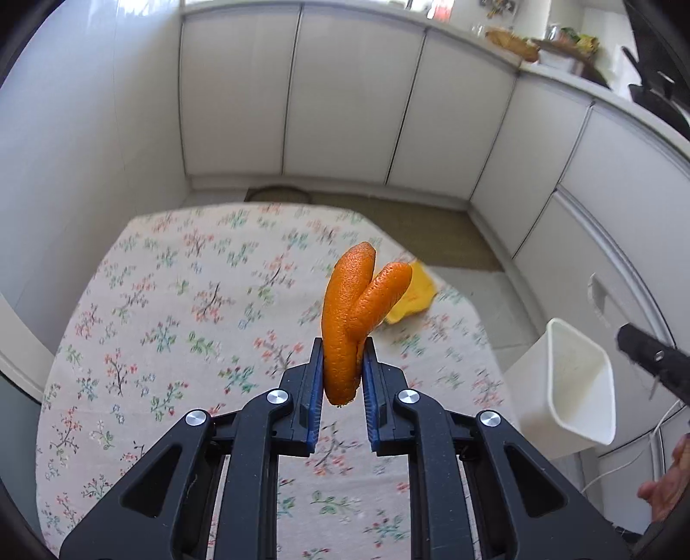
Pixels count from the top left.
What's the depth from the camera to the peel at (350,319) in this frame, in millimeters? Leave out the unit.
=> 102
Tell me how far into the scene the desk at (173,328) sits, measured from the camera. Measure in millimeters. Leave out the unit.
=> 264
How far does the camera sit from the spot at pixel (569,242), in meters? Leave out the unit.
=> 0.552
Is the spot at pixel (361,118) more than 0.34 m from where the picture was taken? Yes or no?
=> Yes
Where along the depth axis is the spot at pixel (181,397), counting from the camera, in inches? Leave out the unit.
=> 8.5
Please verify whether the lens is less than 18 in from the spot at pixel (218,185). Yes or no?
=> No
